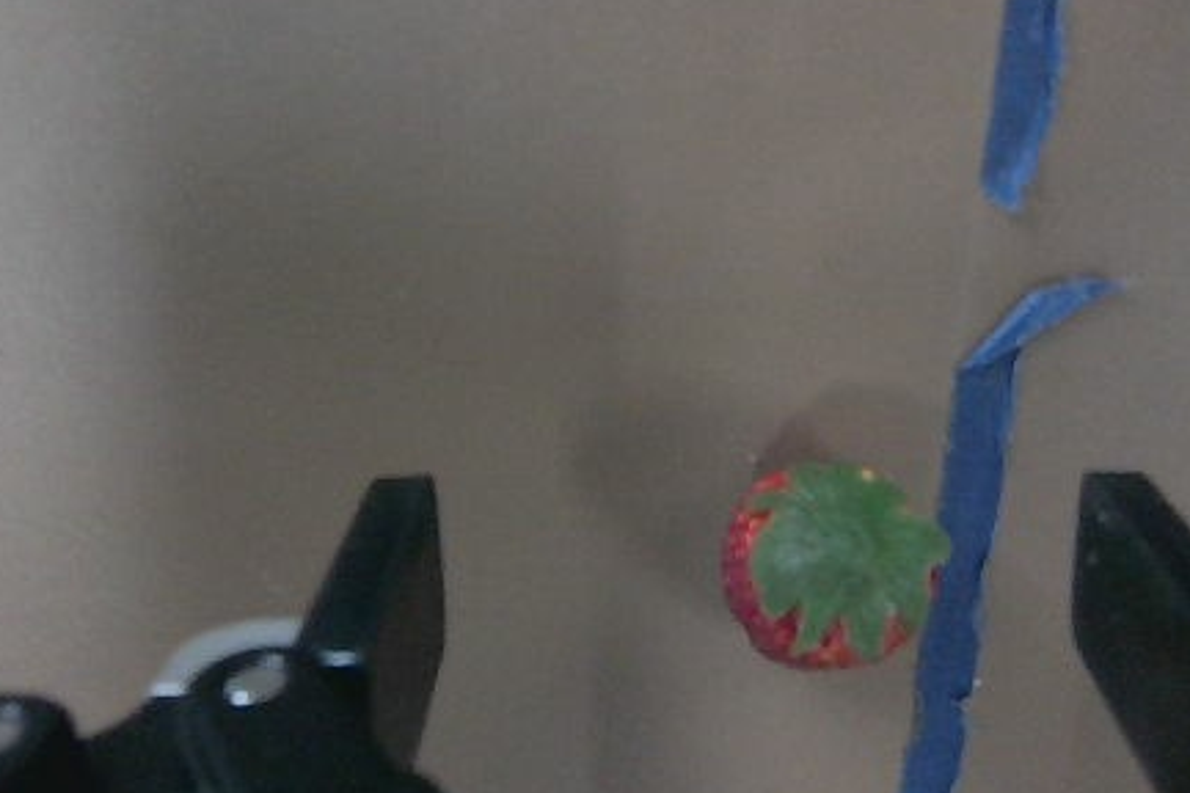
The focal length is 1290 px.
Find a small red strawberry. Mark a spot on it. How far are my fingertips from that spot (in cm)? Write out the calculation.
Where the fingertips would meet: at (756, 536), depth ≈ 15.9 cm
Small red strawberry: at (827, 560), depth ≈ 17.7 cm
Ahead = object depth − fingertip depth = 17.7 − 15.9 = 1.8 cm
Right of the fingertips ≈ 1.1 cm
Down from the fingertips ≈ 0.8 cm
Distance = √(ahead² + right² + down²) = √(1.8² + 1.1² + 0.8²) = 2.3 cm
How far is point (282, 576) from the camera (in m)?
0.21
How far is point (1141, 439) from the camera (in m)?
0.20
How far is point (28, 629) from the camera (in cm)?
21.0
